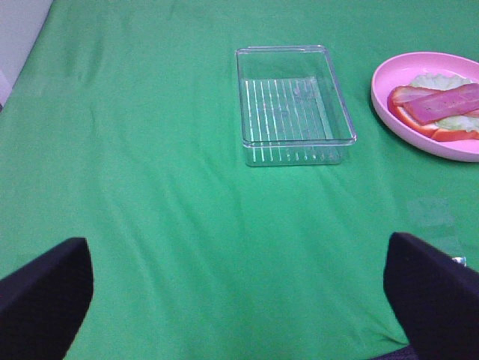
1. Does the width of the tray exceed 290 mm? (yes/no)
no
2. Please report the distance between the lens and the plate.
roughly 466 mm
